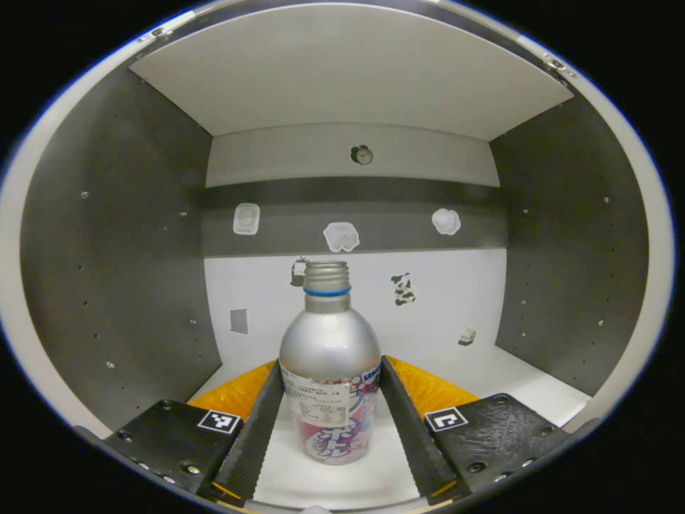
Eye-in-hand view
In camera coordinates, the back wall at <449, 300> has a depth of 30.9 centimetres.
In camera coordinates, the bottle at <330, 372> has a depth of 10.2 centimetres.
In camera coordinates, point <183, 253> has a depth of 23.7 centimetres.
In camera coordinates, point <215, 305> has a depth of 29.2 centimetres.
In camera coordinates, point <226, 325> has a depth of 29.4 centimetres.
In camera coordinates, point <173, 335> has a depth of 19.4 centimetres.
